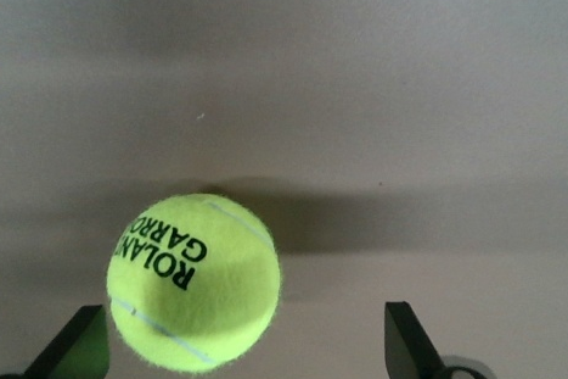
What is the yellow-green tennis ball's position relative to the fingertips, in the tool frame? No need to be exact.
Left: 2 cm, up: 2 cm and forward: 0 cm.
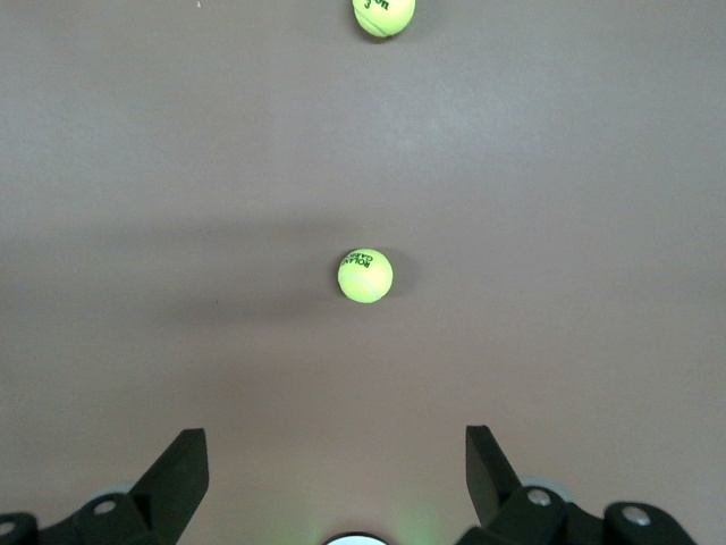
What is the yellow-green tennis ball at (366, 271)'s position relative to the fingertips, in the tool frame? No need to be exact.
Right: 2 cm, up: 2 cm and forward: 37 cm.
